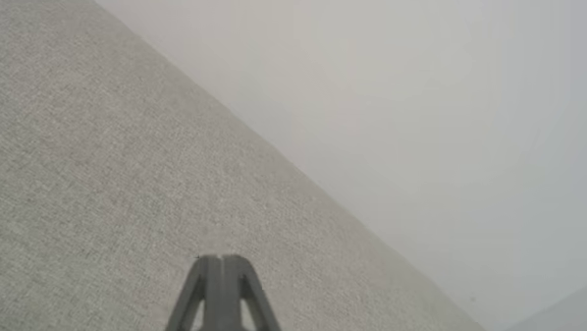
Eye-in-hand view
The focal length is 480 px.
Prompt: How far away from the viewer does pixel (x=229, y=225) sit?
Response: 0.296m.

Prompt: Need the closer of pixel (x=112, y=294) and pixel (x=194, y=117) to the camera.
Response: Pixel (x=112, y=294).

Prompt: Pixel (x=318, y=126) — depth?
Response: 0.671m.

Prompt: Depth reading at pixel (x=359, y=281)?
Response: 0.373m.

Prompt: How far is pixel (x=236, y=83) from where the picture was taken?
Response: 0.639m.

